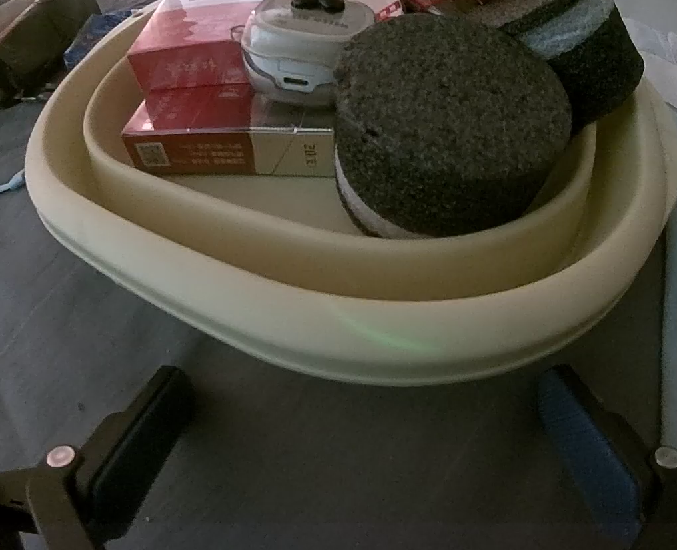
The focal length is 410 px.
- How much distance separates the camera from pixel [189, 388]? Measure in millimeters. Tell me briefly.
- Somewhere near 114mm.
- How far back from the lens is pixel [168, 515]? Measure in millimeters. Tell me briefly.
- Pixel [168, 515] sits about 99mm away.
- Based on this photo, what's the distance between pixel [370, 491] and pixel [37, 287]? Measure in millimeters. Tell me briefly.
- Just about 152mm.
